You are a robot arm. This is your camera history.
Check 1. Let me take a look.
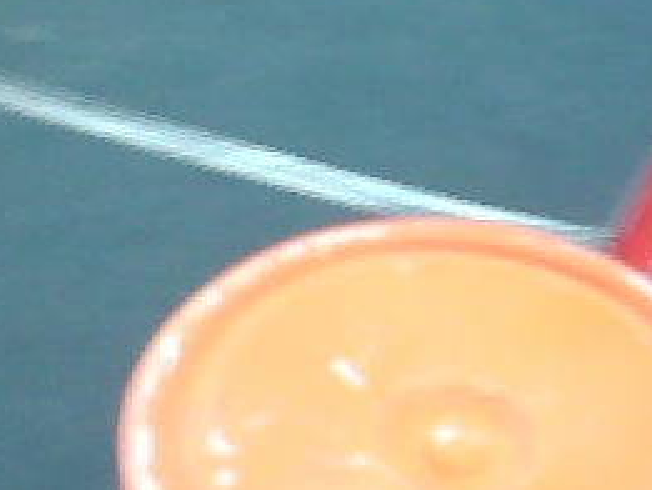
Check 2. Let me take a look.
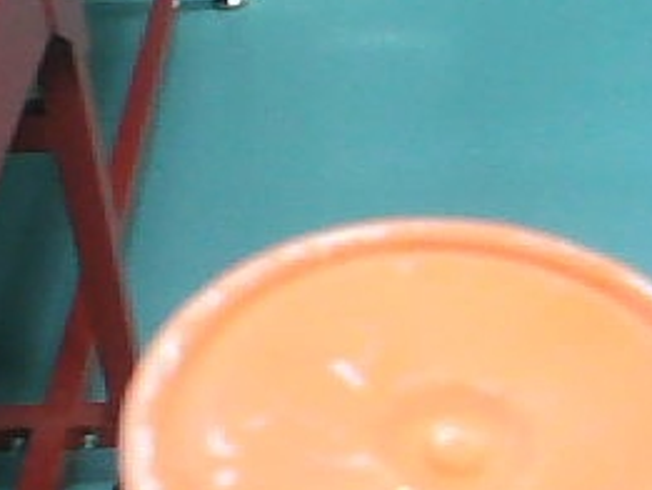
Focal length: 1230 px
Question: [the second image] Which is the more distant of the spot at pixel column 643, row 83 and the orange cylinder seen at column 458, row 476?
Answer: Between the spot at pixel column 643, row 83 and the orange cylinder seen at column 458, row 476, the more distant from the lens is the spot at pixel column 643, row 83.

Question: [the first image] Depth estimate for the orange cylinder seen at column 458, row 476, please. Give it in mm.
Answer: The distance from the camera to the orange cylinder seen at column 458, row 476 is 91 mm.

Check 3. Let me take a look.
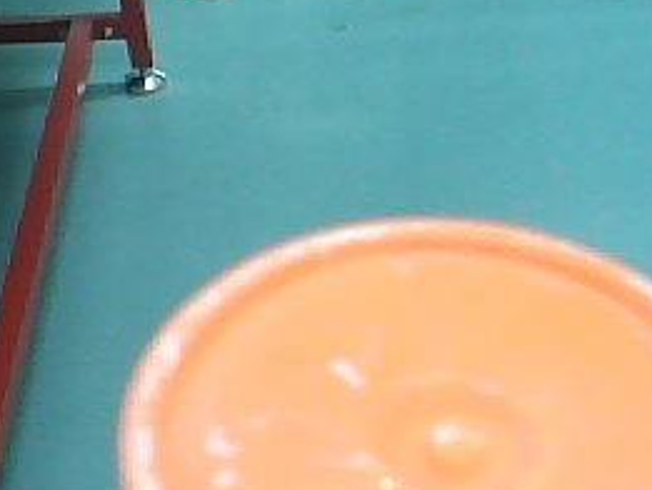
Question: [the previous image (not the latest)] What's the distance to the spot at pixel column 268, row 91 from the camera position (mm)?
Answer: From where the picture was taken, the spot at pixel column 268, row 91 is about 2256 mm away.

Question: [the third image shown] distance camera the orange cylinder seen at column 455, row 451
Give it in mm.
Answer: Along the camera's viewing axis, the orange cylinder seen at column 455, row 451 is 88 mm out.

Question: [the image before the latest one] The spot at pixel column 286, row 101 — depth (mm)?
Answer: The camera is separated from the spot at pixel column 286, row 101 by 2230 mm.

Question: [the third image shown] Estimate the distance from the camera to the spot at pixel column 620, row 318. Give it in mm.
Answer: The camera depth at the spot at pixel column 620, row 318 is 96 mm.

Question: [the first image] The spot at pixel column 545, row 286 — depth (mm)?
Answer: Seen from the camera, the spot at pixel column 545, row 286 lies at a depth of 107 mm.

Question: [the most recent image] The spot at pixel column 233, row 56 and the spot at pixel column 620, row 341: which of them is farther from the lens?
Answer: Of the spot at pixel column 233, row 56 and the spot at pixel column 620, row 341, the more distant from the viewpoint is the spot at pixel column 233, row 56.

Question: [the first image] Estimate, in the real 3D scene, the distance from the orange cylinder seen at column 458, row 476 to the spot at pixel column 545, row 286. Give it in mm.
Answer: Going straight from the orange cylinder seen at column 458, row 476 to the spot at pixel column 545, row 286 covers 22 mm.

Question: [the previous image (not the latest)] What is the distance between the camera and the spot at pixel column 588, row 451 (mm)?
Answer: The distance between the camera and the spot at pixel column 588, row 451 comes out to 91 mm.

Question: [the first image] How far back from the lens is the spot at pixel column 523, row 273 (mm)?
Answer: In camera coordinates, the spot at pixel column 523, row 273 has a depth of 108 mm.

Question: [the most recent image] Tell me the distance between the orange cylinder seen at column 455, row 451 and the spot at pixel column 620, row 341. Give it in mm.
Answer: The estimated distance from the spot at pixel column 620, row 341 to the orange cylinder seen at column 455, row 451 is 17 mm.

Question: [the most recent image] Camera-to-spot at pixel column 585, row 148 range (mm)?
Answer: The camera is separated from the spot at pixel column 585, row 148 by 2061 mm.

